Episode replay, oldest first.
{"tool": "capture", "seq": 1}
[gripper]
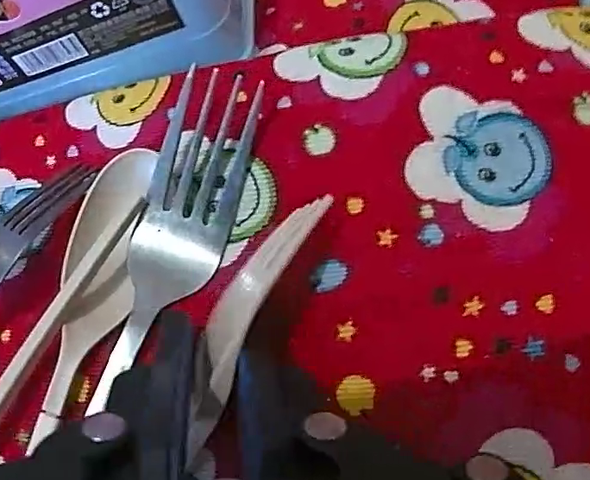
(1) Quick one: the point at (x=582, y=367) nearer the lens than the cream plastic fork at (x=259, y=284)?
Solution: Yes.
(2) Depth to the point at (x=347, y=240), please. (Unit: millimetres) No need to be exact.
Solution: Approx. 130 mm.
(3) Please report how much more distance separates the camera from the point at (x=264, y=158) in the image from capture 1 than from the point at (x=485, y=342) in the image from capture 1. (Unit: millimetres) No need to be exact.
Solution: Approx. 31 mm.
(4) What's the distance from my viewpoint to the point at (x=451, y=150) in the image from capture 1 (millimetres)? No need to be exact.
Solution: Approx. 130 mm.
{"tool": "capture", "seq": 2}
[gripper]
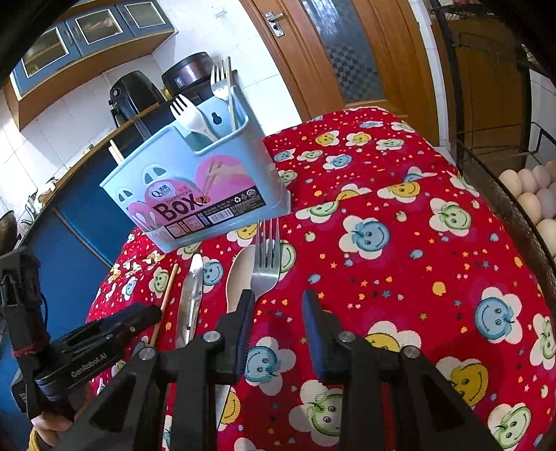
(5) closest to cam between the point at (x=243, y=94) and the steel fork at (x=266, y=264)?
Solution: The steel fork at (x=266, y=264).
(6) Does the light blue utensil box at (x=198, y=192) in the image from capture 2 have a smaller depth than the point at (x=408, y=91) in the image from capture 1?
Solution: No.
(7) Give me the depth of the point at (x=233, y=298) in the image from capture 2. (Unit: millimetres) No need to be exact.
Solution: Approx. 164 mm.
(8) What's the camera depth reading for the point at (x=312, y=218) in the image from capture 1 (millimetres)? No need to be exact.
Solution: Approx. 130 mm.
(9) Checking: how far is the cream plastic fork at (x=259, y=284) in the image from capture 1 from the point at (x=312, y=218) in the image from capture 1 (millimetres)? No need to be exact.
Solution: Approx. 21 mm.
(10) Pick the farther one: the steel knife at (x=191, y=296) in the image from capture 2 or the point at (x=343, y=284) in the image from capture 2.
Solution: The steel knife at (x=191, y=296) in the image from capture 2.
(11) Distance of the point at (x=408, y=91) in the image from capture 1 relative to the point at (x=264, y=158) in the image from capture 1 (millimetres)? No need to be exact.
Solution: Approx. 43 mm.
